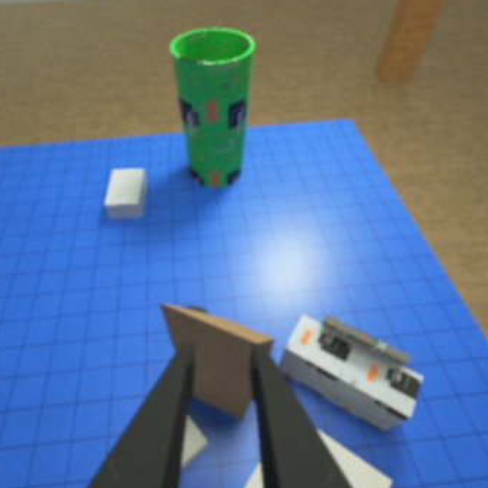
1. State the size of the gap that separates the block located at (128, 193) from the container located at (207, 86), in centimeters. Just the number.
6.2
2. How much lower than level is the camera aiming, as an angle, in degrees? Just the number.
49
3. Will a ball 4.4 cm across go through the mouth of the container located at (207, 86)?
yes
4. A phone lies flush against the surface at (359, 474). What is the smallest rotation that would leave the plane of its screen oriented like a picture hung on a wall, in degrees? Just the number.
90
